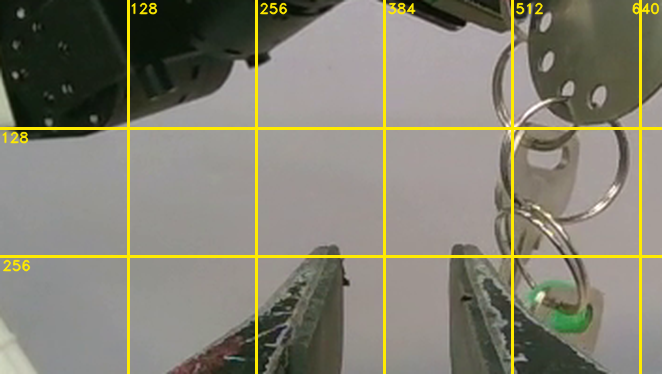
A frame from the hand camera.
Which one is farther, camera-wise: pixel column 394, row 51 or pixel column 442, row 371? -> pixel column 442, row 371
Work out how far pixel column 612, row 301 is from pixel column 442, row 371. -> 7.5 in
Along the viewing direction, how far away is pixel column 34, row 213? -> 28.5 in
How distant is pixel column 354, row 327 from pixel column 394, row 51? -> 10.7 in
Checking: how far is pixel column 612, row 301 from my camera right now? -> 32.4 in
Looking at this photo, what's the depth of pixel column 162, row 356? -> 31.1 in
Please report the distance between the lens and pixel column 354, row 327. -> 31.4 in
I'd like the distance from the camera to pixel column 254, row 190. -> 29.1 in
